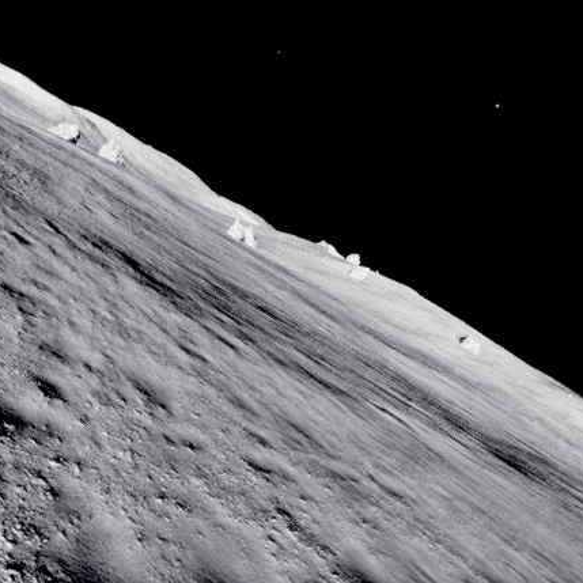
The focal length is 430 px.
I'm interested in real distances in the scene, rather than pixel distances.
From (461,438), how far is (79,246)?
19040 mm

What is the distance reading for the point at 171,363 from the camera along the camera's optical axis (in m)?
9.48

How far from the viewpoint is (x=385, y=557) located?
722 centimetres

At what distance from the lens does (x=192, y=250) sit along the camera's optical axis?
31883 mm

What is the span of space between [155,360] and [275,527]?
4355 millimetres

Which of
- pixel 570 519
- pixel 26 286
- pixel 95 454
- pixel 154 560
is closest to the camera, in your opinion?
pixel 154 560

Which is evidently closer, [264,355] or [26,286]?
[26,286]

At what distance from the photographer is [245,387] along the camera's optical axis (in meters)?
10.8

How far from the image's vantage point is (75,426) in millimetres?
5566

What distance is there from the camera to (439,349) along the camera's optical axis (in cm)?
6873

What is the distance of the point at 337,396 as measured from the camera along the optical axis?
1548 centimetres

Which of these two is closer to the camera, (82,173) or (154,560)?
(154,560)

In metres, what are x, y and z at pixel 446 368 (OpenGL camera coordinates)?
(18.87, -9.59, -56.03)

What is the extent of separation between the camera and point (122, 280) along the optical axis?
13.4 metres

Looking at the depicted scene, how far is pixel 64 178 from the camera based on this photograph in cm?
2841

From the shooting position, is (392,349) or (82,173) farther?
(392,349)

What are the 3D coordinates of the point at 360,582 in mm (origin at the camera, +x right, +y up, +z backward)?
(922, -4002, -6210)

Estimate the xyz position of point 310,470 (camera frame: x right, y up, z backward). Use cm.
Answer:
(33, -347, -857)

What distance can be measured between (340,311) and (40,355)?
4760 centimetres

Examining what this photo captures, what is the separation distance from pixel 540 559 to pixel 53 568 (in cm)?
1224

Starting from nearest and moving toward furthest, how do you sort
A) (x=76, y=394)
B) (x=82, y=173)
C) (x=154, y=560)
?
(x=154, y=560)
(x=76, y=394)
(x=82, y=173)

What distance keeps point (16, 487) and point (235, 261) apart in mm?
38347

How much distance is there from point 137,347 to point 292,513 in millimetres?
4662
